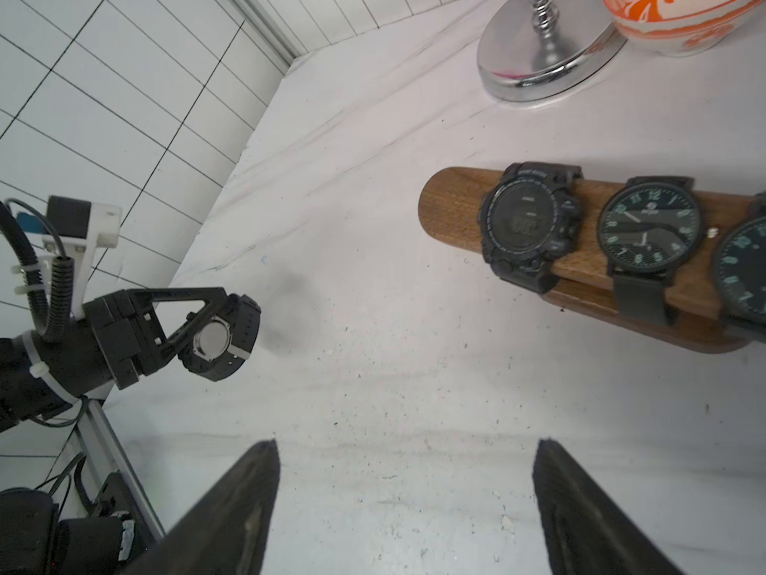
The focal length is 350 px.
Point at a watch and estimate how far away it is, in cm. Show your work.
Position in the image: (532, 209)
Edges: (479, 213), (578, 234)
Size in pixels = sqrt((578 - 479)^2 + (234 - 213)^2) = 101 px
True size: about 5.3 cm
Distance from the camera = focal length * true size / size in pixels = 350 * 5.3 / 101 = 18.4 cm
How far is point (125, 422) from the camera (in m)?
0.52
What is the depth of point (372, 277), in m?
0.36
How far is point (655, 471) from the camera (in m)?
0.19
